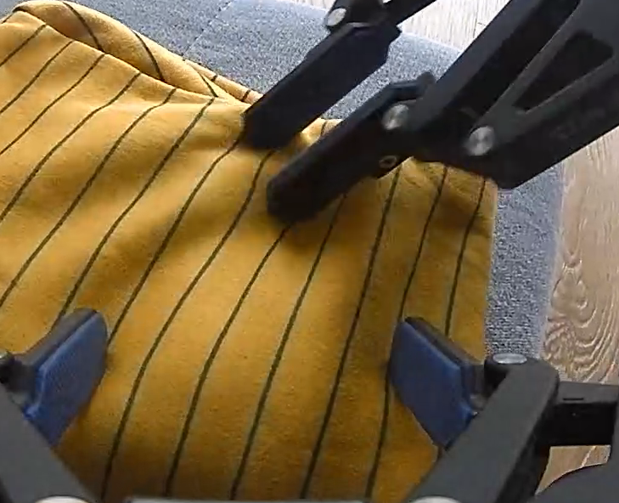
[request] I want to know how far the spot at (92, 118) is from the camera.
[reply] 18.2 cm.
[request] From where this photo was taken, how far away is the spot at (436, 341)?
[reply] 12.7 cm.
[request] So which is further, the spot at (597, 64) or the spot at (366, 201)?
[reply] The spot at (366, 201).
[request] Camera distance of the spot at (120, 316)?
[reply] 15.5 cm.
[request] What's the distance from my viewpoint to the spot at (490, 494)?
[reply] 6.8 cm.
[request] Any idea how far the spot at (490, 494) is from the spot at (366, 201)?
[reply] 12.4 cm.
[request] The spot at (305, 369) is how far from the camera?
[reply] 15.5 cm.
